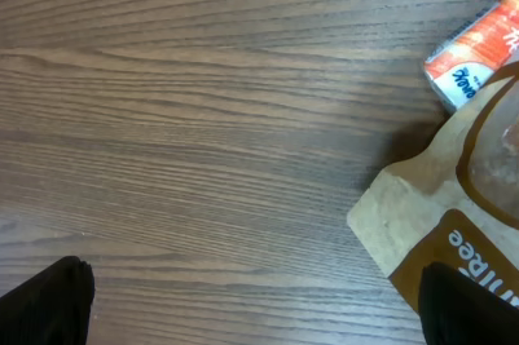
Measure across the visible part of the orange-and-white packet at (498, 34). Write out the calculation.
True span ≈ 2.5 cm
Edges: (479, 15), (514, 50)
Apparent span = √((514 - 479)² + (50 - 15)²) = 49 px
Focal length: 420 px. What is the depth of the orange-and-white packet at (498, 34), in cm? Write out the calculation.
Distance = focal length × true span / apparent span = 420 × 2.5 / 49 = 21.4 cm
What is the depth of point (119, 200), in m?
0.349
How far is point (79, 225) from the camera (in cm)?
37.0
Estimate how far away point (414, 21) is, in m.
0.247
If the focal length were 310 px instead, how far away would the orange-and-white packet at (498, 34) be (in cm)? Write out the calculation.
Distance = focal length × true span / apparent span = 310 × 2.5 / 49 = 15.8 cm
